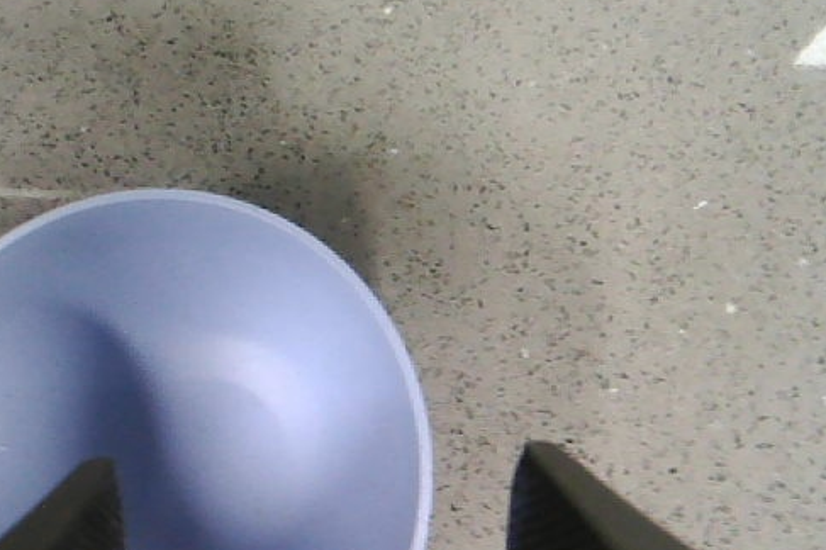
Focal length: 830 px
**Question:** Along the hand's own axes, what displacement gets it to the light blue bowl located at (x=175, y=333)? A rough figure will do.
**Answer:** 0.05 meters to the left, 0.04 meters down and 0.16 meters forward

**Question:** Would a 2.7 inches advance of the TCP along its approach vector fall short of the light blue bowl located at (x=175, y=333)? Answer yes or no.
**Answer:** yes

